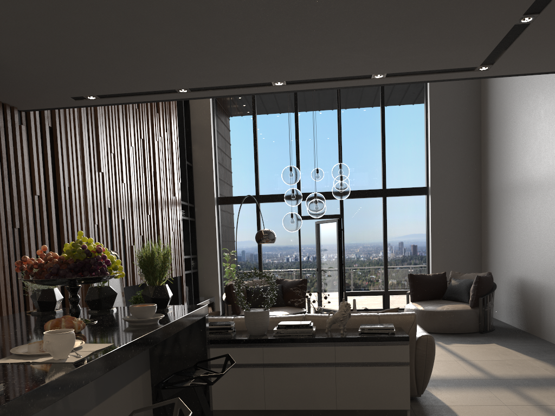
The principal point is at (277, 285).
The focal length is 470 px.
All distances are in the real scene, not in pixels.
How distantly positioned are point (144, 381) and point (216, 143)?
8.29 m

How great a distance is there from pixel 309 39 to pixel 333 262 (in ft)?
24.0

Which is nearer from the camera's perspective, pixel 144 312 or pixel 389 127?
pixel 144 312

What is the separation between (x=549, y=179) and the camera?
20.9ft

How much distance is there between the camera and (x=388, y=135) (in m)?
9.49

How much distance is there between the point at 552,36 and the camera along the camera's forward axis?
2904 mm

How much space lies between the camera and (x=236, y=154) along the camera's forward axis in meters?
9.83

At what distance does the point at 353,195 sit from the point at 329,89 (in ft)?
19.5

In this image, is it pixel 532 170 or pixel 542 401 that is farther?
pixel 532 170

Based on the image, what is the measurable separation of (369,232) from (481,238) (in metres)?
2.15

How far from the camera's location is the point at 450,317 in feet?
23.7

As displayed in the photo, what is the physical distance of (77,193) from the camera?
189 inches

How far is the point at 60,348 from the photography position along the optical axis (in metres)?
1.21

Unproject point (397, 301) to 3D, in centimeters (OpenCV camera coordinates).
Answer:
(246, 34, 972)

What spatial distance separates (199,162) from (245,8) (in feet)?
24.4

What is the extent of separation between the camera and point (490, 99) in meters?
8.52

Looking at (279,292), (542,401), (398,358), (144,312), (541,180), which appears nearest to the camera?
(144,312)

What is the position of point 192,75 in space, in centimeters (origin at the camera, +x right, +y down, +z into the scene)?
(-60, -147, 331)

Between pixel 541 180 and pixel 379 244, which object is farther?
pixel 379 244

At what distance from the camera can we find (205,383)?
1.81 metres

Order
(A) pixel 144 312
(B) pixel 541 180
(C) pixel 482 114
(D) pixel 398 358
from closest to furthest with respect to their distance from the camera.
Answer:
(A) pixel 144 312 → (D) pixel 398 358 → (B) pixel 541 180 → (C) pixel 482 114

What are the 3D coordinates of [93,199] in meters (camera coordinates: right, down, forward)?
(-2.00, -0.94, 5.16)

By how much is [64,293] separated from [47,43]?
8.06 feet
